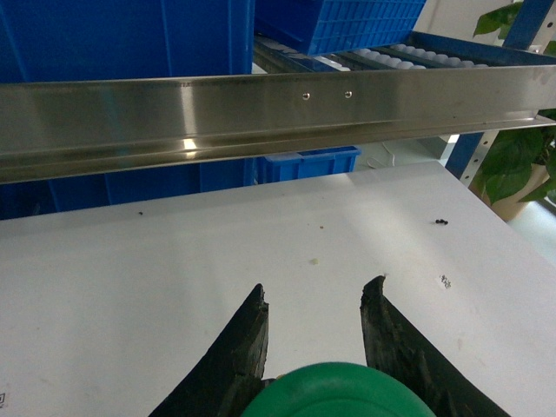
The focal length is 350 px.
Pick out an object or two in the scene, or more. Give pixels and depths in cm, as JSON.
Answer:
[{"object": "green button", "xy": [340, 393], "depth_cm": 6.8}, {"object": "leafy plant", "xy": [517, 155], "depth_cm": 129.4}]

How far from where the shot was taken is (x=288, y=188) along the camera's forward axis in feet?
1.719

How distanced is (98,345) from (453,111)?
550 millimetres

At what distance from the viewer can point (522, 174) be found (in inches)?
50.88

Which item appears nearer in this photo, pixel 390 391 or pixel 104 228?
pixel 390 391

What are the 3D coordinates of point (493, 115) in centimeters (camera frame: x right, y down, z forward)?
(34.0, -16.5, 56.1)

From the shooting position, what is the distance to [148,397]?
29.7 cm

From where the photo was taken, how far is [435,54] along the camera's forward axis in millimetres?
771

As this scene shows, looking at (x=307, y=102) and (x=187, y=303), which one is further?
(x=307, y=102)

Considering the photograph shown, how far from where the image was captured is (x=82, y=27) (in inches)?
12.60

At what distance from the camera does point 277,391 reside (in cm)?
7.0

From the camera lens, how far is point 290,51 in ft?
1.843

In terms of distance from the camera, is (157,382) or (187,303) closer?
(157,382)

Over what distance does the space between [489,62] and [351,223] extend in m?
0.492

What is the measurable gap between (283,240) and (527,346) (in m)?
0.294

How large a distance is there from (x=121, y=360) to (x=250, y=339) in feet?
0.994

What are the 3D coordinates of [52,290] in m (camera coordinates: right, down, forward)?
(-0.244, 0.078, 0.362)

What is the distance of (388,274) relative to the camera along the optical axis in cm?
42.5
